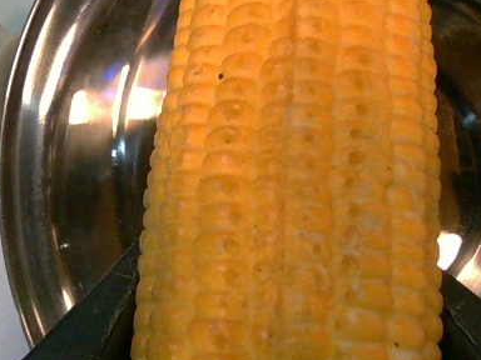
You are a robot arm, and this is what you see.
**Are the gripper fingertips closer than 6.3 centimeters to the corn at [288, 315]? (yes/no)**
Yes

